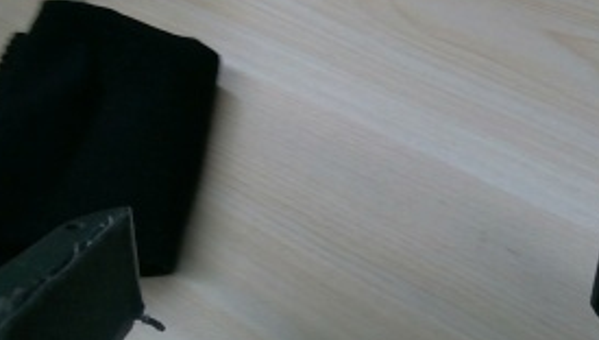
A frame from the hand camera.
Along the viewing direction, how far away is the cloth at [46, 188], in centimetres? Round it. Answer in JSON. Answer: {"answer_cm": 15}
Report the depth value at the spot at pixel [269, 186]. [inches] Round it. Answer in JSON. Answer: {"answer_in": 7}
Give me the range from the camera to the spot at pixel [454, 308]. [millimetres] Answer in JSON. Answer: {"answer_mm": 142}
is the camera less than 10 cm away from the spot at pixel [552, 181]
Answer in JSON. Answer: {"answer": false}
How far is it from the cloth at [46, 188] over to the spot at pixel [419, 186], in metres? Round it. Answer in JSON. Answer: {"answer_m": 0.12}
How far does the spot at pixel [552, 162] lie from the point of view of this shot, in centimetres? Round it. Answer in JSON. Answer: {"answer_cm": 16}
